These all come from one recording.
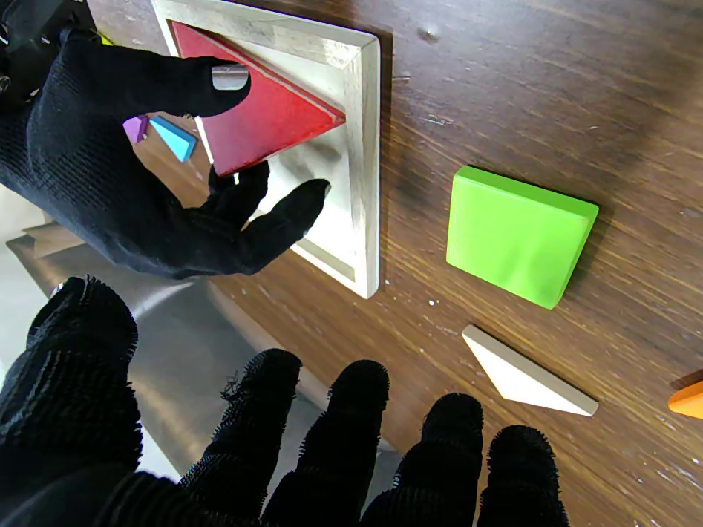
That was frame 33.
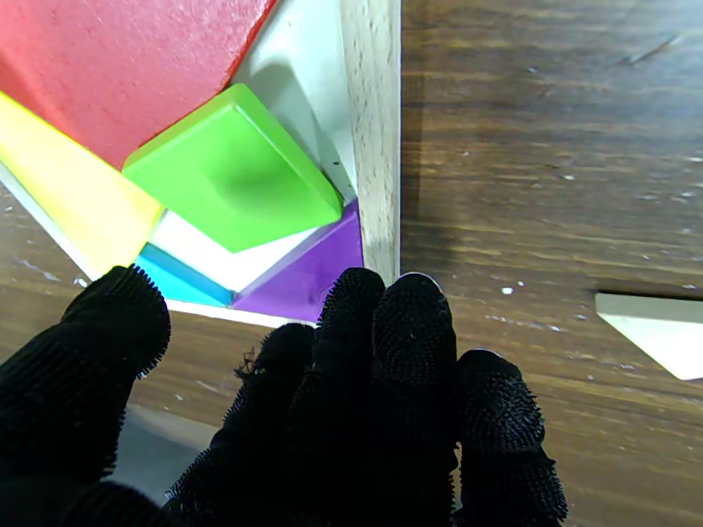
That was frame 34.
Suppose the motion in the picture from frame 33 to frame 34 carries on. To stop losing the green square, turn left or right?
Left.
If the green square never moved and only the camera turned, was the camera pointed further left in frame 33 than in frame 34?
Yes.
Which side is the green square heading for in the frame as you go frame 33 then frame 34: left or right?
Left.
